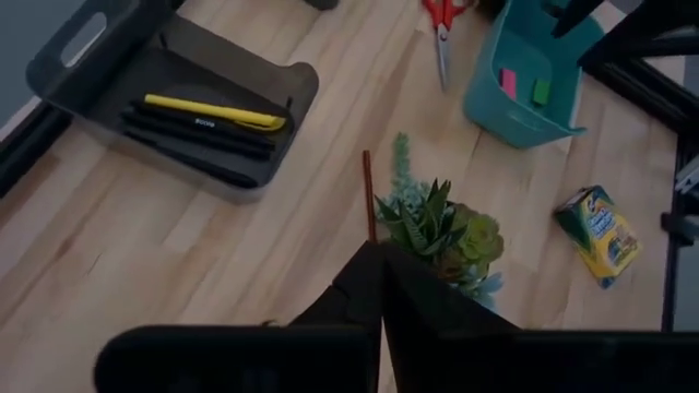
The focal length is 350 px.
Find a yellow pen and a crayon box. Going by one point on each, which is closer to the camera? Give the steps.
Yellow pen: at (263, 121), depth ≈ 36.9 cm
Crayon box: at (591, 219), depth ≈ 44.7 cm
Depths: 36.9 < 44.7
Closer to the camera: yellow pen
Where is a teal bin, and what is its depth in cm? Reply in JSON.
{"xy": [522, 49], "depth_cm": 53.0}
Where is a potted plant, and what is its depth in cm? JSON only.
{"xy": [440, 230], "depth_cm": 30.3}
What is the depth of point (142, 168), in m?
0.336
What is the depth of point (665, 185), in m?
0.548
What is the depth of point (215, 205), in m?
0.347
